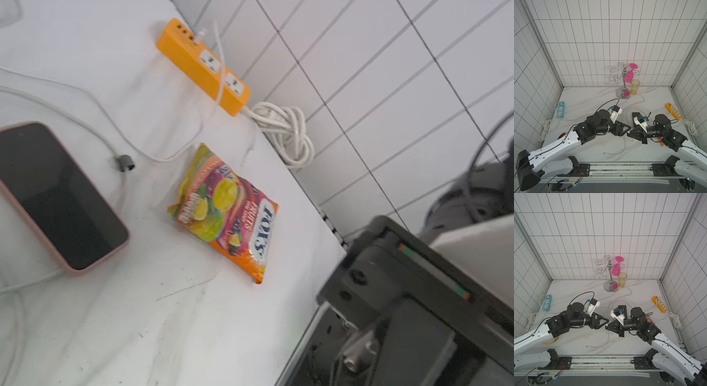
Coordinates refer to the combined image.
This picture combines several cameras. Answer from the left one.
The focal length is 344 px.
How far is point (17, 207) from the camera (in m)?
0.312
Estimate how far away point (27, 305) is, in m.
0.292
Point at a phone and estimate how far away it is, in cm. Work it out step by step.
Location: (51, 204)
Endpoints: (23, 212), (80, 168)
Span in the image = √((80 - 23)² + (212 - 168)²) = 72 px
True span ≈ 7.0 cm
Distance = focal length · true span / span in the image = 344 · 7.0 / 72 = 33.4 cm
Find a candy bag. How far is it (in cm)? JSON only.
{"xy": [224, 213], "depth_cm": 43.8}
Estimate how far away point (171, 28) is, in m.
0.511
